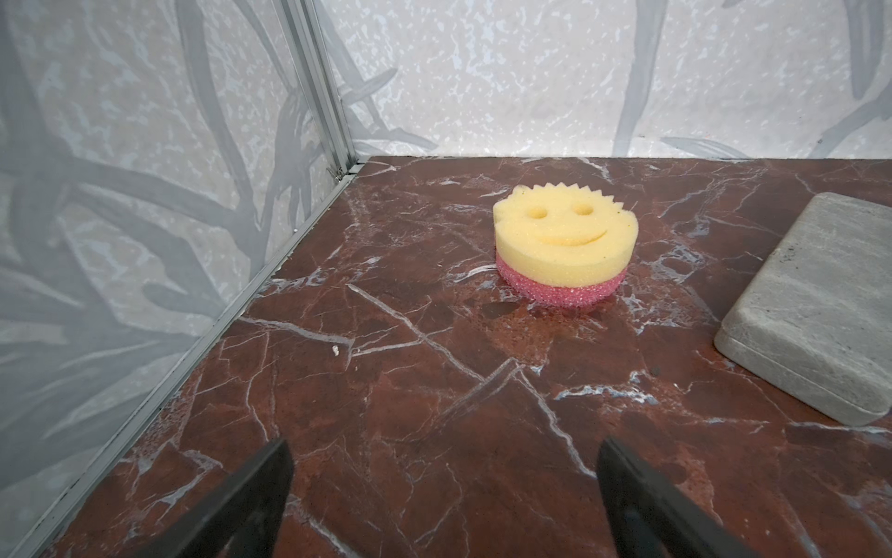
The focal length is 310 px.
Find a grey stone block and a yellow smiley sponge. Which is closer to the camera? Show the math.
Grey stone block: pixel (806, 326), depth ≈ 15.9 cm
Yellow smiley sponge: pixel (565, 233), depth ≈ 22.3 cm
Depths: 15.9 < 22.3
Answer: grey stone block
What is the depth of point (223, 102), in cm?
31.3
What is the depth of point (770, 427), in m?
0.161
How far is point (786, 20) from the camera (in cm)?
29.7
